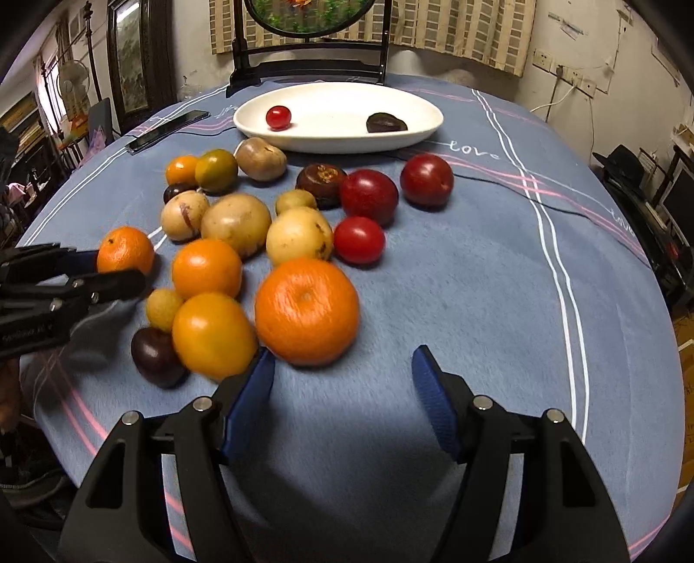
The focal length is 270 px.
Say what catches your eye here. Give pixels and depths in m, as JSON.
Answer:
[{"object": "large orange", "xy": [306, 311], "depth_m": 0.098}]

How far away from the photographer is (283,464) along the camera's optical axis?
0.294ft

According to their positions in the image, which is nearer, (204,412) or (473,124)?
(204,412)

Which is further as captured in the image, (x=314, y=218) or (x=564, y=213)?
(x=564, y=213)

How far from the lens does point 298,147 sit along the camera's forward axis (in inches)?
8.41

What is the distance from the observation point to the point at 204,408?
0.068m

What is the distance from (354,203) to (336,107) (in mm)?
263

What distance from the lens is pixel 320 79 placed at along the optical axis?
0.485 meters

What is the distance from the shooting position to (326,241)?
0.445ft

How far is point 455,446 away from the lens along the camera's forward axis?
0.205ft

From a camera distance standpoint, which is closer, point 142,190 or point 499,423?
point 499,423

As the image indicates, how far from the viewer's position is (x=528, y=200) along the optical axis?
20.3cm

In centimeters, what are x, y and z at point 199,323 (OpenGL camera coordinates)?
(-5.7, -1.6, -9.4)

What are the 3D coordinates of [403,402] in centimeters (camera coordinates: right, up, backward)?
(2.7, -5.3, -10.9)

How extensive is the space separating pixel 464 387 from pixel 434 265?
3.51 inches

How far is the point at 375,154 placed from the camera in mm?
241

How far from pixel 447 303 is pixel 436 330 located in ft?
0.063

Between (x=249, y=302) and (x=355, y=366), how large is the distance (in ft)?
0.216
